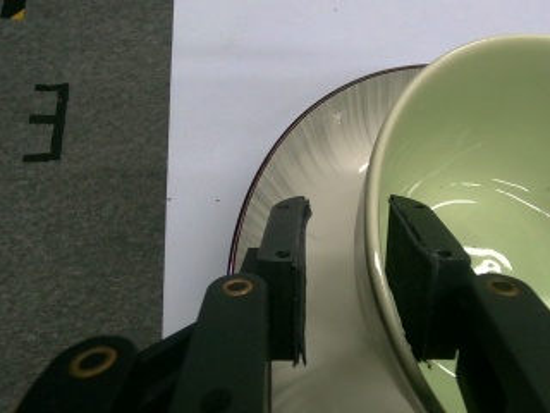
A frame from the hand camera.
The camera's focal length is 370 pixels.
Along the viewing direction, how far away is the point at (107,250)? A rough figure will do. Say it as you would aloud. Eighty-one centimetres
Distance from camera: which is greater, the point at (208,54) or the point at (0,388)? The point at (0,388)
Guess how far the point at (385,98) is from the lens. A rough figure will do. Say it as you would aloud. Fifteen centimetres
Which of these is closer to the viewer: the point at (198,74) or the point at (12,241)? The point at (198,74)
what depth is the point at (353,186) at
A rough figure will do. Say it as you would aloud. Fifteen centimetres
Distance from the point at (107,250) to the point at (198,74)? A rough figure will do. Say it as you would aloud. Seventy-three centimetres
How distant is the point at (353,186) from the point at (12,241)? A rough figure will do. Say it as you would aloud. Eighty-seven centimetres
